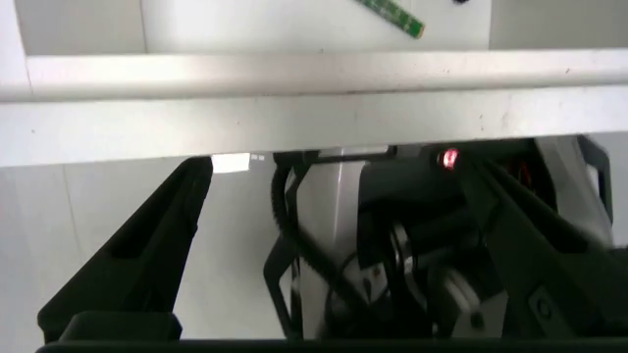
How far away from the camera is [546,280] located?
7.7 centimetres

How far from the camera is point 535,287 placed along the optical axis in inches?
3.18
